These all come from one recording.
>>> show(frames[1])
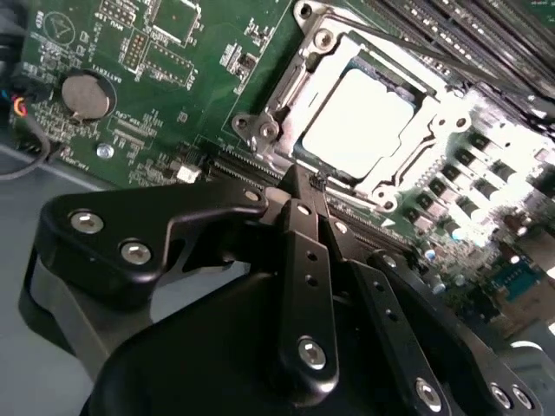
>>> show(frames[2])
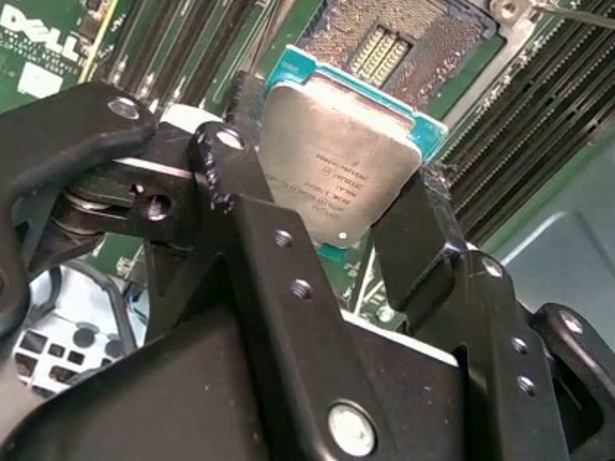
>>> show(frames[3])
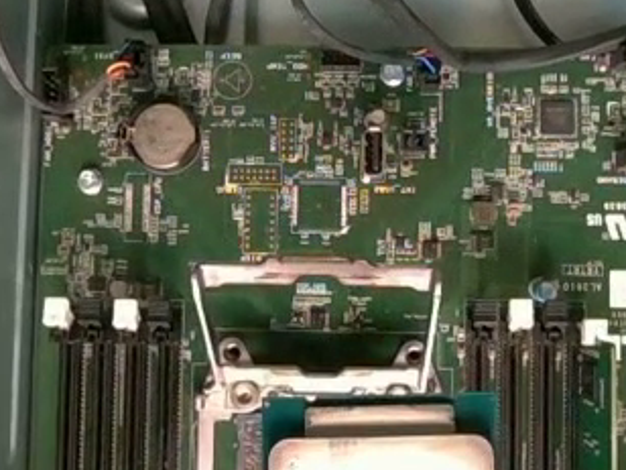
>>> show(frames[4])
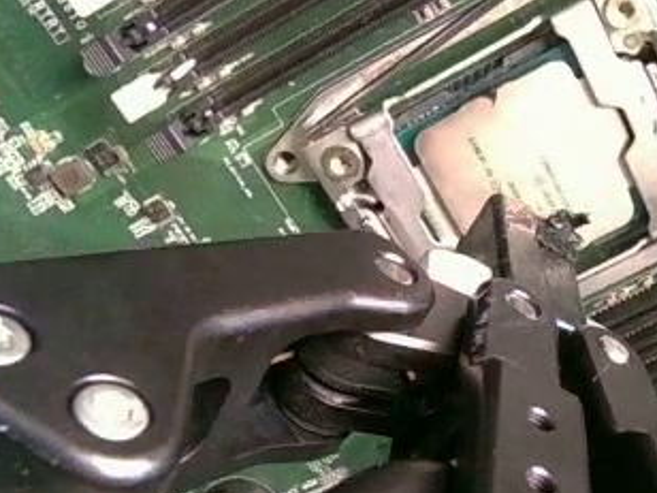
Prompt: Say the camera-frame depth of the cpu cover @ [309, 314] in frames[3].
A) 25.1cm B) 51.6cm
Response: A

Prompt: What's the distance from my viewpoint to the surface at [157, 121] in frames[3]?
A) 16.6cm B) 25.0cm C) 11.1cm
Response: B

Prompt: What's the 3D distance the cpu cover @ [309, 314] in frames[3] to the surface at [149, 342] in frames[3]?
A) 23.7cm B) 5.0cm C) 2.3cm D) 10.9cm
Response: B

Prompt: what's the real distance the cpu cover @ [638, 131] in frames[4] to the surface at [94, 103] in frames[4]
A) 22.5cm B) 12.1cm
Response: B

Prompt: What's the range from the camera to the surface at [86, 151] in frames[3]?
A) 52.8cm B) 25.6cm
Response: B

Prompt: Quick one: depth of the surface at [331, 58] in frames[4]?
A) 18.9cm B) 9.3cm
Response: A

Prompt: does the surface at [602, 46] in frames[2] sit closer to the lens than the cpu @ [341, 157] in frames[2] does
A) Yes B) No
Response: B

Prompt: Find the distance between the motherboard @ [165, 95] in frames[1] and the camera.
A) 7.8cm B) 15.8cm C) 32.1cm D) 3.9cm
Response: B

